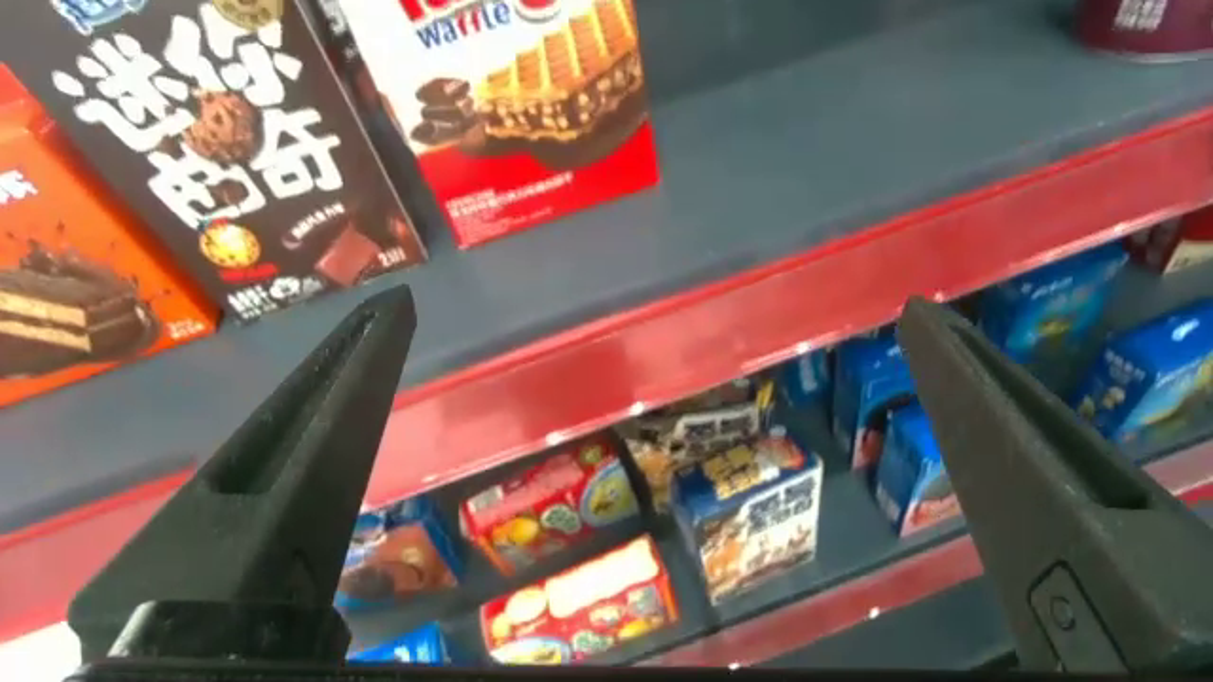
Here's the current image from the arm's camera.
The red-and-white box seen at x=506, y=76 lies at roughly 23.4 cm from the camera.
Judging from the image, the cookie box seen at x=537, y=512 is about 14.3 cm long.
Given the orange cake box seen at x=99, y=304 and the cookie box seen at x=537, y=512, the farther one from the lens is the cookie box.
